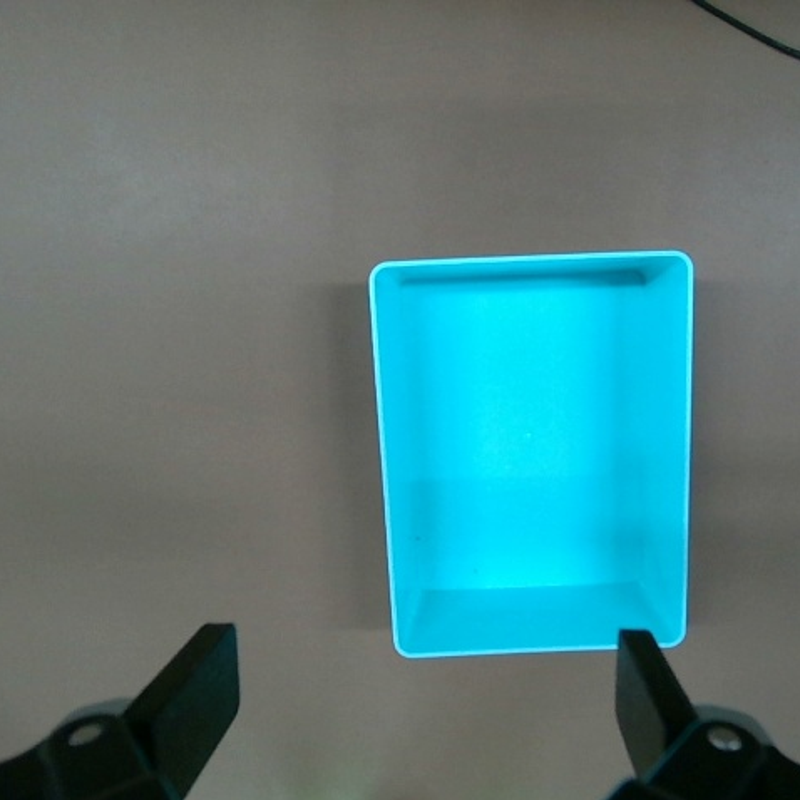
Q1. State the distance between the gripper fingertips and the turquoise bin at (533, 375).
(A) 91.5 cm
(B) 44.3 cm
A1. B

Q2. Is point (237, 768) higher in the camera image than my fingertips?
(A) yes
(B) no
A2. B

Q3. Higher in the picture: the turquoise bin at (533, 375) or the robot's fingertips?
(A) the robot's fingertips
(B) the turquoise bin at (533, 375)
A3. B

